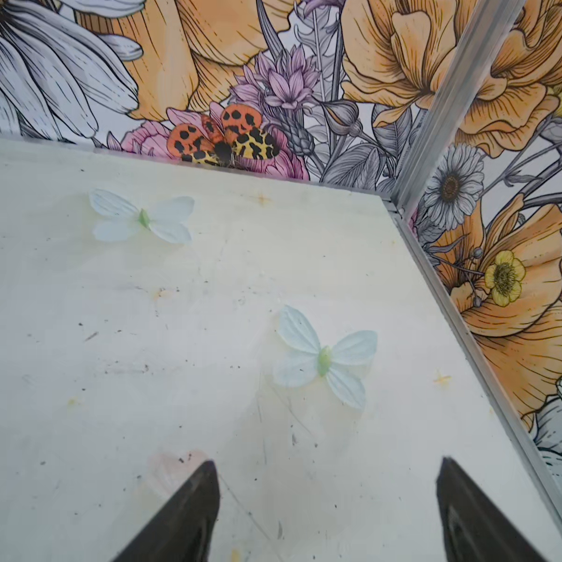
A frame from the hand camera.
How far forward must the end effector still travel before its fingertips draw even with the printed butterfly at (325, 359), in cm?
17.5
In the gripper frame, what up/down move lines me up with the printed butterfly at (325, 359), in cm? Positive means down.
9.2
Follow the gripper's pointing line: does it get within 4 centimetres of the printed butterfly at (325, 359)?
no
